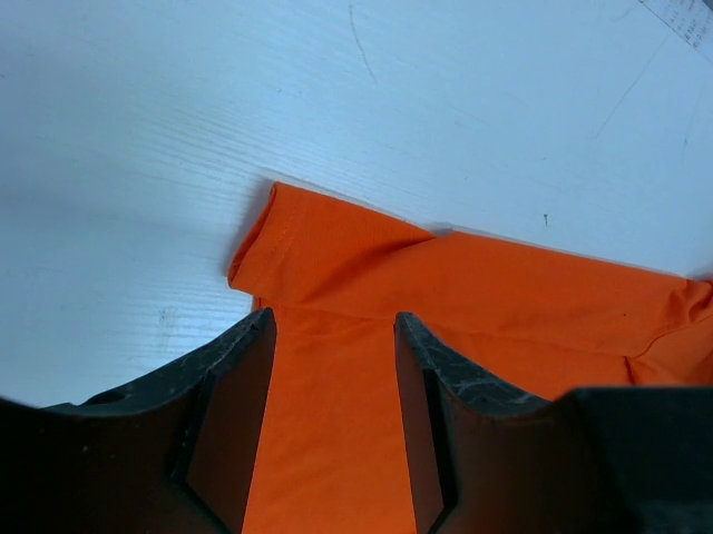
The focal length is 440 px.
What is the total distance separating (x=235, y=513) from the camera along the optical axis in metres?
0.10

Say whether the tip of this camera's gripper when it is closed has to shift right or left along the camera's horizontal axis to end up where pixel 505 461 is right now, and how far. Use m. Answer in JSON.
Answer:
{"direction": "right", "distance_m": 0.024}

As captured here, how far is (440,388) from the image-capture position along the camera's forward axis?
8.2cm

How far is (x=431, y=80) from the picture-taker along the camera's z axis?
0.847ft

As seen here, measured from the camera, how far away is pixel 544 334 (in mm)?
355

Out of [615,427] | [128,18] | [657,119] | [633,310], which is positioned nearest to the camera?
[615,427]

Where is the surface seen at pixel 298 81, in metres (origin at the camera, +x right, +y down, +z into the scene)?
(-0.026, -0.098, 0.225)

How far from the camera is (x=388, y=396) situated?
0.30 meters

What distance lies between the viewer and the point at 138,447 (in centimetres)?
5.8

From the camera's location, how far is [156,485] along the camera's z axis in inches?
2.55

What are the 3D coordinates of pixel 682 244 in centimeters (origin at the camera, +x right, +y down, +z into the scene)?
(32.5, -2.6, 42.0)

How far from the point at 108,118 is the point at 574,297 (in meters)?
0.35

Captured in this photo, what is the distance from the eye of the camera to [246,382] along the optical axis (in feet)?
0.37

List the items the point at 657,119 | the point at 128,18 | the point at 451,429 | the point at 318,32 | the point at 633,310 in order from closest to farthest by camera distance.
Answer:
the point at 451,429
the point at 128,18
the point at 318,32
the point at 657,119
the point at 633,310

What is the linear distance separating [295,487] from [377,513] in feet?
0.26

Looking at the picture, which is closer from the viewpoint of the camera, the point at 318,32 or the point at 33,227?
the point at 33,227

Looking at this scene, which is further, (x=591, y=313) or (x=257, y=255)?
(x=591, y=313)

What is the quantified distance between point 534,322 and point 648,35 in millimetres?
235

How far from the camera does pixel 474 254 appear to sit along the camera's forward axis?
293 millimetres

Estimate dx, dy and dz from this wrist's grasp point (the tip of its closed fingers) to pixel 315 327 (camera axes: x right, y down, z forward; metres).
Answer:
(-0.014, 0.017, 0.112)

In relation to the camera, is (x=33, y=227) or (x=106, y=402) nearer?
(x=106, y=402)

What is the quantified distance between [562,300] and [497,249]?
0.09m

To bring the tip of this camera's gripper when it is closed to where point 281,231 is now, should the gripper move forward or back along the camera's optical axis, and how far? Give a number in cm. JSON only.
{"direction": "forward", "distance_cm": 7.8}

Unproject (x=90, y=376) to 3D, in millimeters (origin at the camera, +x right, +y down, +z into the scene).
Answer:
(-128, 52, 215)

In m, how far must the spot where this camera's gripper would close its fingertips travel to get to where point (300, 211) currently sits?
0.10

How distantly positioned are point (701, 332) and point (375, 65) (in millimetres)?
449
